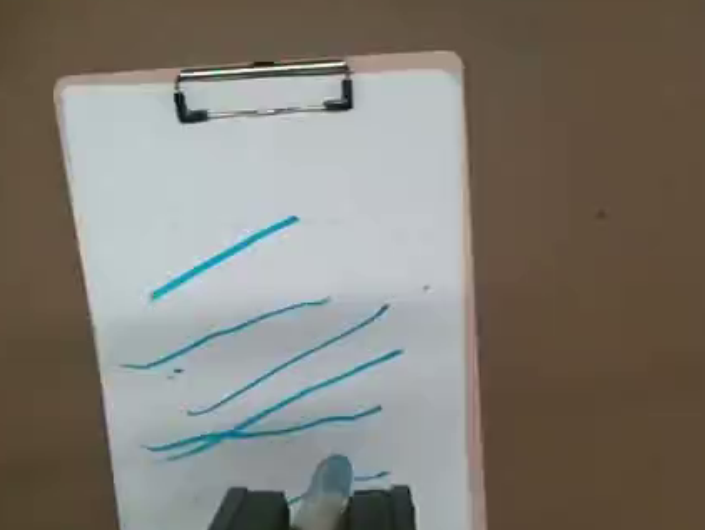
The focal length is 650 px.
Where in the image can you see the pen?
(326, 495)

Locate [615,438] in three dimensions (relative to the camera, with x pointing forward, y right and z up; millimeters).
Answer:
(412, 172, -114)

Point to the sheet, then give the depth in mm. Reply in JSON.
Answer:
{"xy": [273, 275], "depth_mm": 371}

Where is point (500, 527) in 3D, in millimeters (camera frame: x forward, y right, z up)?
(408, 97, -171)

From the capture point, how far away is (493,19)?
1.228ft

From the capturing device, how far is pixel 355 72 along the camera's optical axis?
1.199 feet

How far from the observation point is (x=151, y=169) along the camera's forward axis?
0.357 m

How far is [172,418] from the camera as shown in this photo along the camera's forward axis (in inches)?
14.69

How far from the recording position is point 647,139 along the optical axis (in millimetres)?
393

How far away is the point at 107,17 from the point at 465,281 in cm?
24.3

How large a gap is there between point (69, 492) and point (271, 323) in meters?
0.156

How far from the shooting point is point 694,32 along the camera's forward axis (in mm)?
390

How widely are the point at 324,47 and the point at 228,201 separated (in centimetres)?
10.0

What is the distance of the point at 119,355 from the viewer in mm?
366

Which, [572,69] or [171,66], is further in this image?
[572,69]

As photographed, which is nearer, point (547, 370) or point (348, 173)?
point (348, 173)

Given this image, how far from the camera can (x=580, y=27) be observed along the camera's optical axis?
0.381 metres

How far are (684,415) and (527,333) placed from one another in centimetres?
12.7
